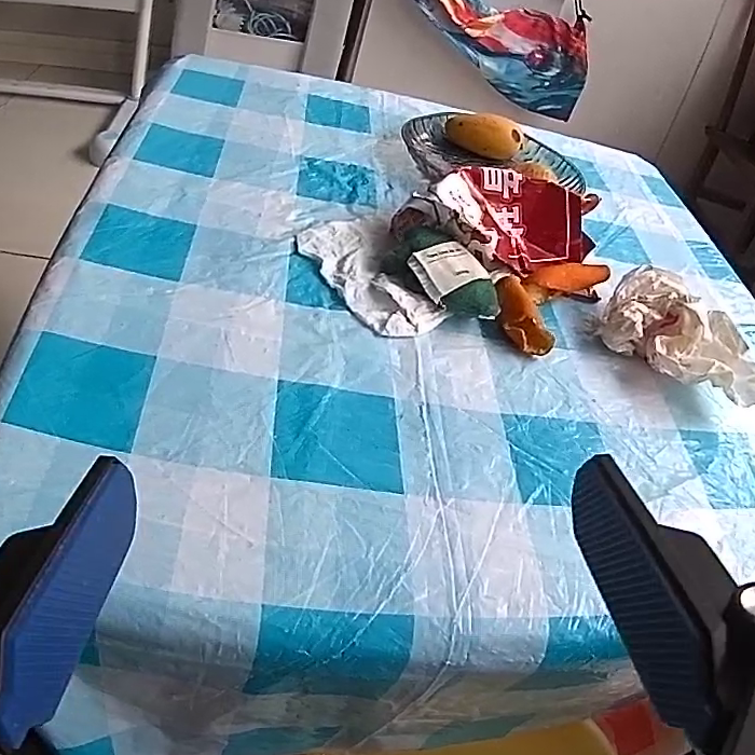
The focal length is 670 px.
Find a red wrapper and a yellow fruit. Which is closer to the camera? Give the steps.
Red wrapper: at (518, 221), depth ≈ 42.4 cm
Yellow fruit: at (485, 134), depth ≈ 52.6 cm
Comparison: 42.4 < 52.6
Answer: red wrapper
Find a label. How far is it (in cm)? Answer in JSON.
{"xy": [448, 274], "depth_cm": 35.5}
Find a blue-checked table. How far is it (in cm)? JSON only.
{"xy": [355, 431], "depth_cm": 28.3}
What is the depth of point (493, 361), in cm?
34.3
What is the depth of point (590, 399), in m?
0.336
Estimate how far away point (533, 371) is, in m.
0.346
